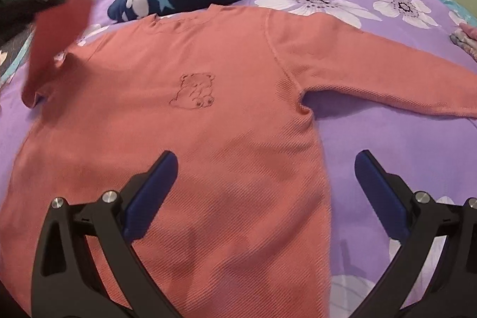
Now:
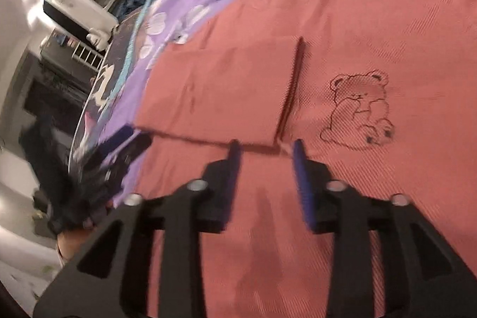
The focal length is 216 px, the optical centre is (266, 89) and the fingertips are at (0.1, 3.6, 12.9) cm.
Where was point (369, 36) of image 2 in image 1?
[212, 55]
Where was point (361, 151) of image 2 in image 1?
[192, 110]
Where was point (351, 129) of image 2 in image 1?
[188, 100]
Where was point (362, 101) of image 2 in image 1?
[198, 87]
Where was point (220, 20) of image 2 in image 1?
[117, 34]
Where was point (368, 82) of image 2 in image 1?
[203, 78]
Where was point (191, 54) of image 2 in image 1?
[88, 52]
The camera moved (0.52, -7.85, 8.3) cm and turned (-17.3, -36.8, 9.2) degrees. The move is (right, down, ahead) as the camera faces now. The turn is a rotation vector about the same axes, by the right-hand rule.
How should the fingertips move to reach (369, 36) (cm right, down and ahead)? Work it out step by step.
Same point in image 1: (212, 55)
Lens distortion: too large to triangulate
Depth by eye ≈ 13.8 cm
Right of the camera ≈ 7.4 cm
Down from the camera ≈ -3.8 cm
From the fingertips = (right, down, depth) − fingertips = (7.4, -3.8, 13.8) − (0.1, 3.6, 12.9) = (7.3, -7.4, 0.9) cm
Between the fingers? no
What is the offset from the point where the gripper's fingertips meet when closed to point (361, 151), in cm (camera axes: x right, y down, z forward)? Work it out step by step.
Same point in image 1: (192, 110)
Lens distortion: noticeable, but triangulation still works here
Corrected for the turn = (192, 110) rotated by (17.3, 36.8, -9.2) degrees = (335, 42)
Parallax in y = 42 − 151 = -109 px
Pixels from centre = 42 − 89 = -47 px
Depth = (focal length × move down − pixels from centre × move ahead) ÷ parallax = (216 × (-7.85) − (-47) × 8.3) ÷ (-109) = (-1695.6 − (-390.1)) ÷ (-109) = -1305.5 ÷ (-109) = 12.0 cm
Right of the camera ≈ 5.9 cm
Down from the camera ≈ 3.8 cm
From the fingertips = (right, down, depth) − fingertips = (5.9, 3.8, 12.0) − (0.1, 3.6, 12.9) = (5.8, 0.2, -0.9) cm
Between the fingers? no
